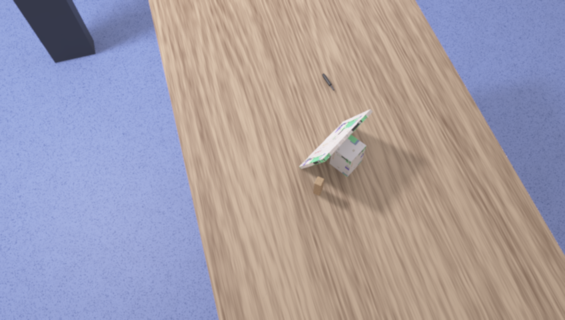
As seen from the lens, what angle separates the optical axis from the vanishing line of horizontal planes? Around 62 degrees.
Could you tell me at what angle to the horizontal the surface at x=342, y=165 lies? Around 90 degrees.
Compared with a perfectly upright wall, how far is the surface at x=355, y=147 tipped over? Around 90 degrees.
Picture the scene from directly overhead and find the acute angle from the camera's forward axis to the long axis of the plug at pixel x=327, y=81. Around 25 degrees.
